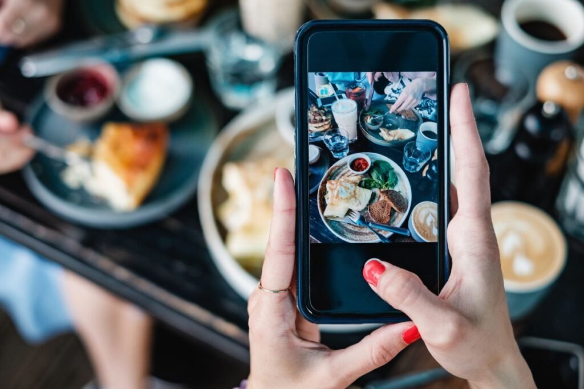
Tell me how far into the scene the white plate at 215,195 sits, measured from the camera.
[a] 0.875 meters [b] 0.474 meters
a
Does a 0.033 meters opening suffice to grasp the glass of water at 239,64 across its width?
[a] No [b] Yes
a
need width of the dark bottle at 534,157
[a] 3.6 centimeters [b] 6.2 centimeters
b
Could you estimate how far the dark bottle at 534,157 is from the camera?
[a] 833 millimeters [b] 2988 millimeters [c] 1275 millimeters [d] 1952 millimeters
a
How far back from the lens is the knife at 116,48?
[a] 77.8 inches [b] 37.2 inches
b
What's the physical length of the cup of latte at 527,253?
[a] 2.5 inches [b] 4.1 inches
b
